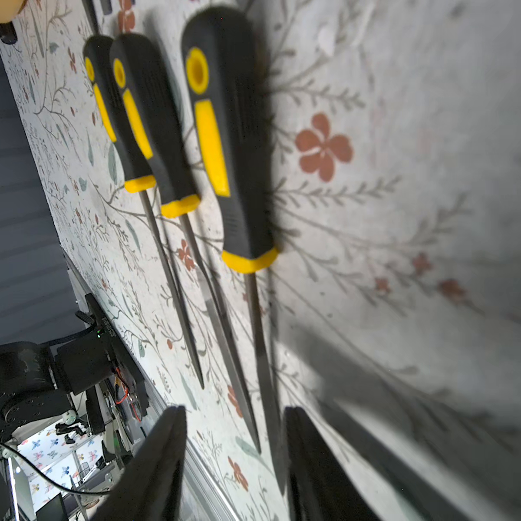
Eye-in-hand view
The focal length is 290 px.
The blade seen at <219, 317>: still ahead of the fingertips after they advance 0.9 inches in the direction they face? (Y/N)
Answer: Y
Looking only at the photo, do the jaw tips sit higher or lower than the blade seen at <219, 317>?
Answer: lower
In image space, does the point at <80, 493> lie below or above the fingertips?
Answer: below
